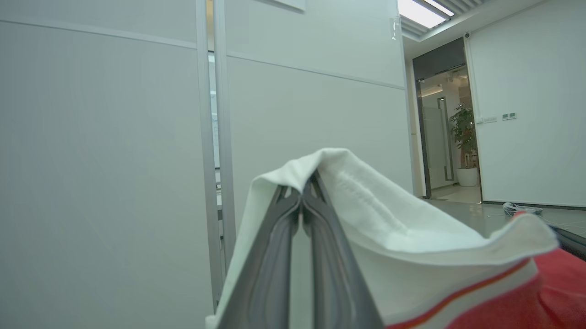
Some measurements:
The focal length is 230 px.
### What's the distance to point (133, 120) from the camera position?
A: 0.118 m
B: 0.343 m
C: 0.583 m
D: 0.201 m
C: 0.583 m

### Figure out the depth difference between point (532, 71) and the closer point (184, 208)
A: 0.563 m
B: 1.891 m
C: 1.032 m
B: 1.891 m

### Which is nearest the camera out of point (488, 199) and point (75, 207)?
A: point (488, 199)
B: point (75, 207)
B: point (75, 207)

### Determine the distance from point (52, 276) to point (133, 120).
A: 0.197 m
B: 0.410 m
C: 0.045 m
D: 0.094 m
B: 0.410 m

### Would point (52, 276) be more than 0.3 m from the camera in this shot?
A: No
B: Yes
B: Yes

### What is the distance between the camera and point (536, 118)?
A: 1.191 m
B: 1.738 m
C: 2.535 m
D: 3.698 m
C: 2.535 m

### How far do you reckon point (536, 118) is from point (184, 208)?
A: 3.811 m
B: 5.541 m
A: 3.811 m

